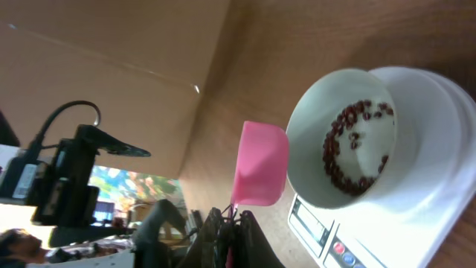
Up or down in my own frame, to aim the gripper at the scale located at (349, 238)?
down
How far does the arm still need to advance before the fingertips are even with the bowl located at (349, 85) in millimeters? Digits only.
147
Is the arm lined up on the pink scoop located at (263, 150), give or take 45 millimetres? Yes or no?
Yes
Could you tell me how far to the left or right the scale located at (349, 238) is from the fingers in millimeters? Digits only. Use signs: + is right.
+112
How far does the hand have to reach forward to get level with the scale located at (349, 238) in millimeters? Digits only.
102
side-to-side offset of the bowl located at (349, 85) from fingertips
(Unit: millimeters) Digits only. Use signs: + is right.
+103
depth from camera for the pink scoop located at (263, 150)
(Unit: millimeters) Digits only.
105
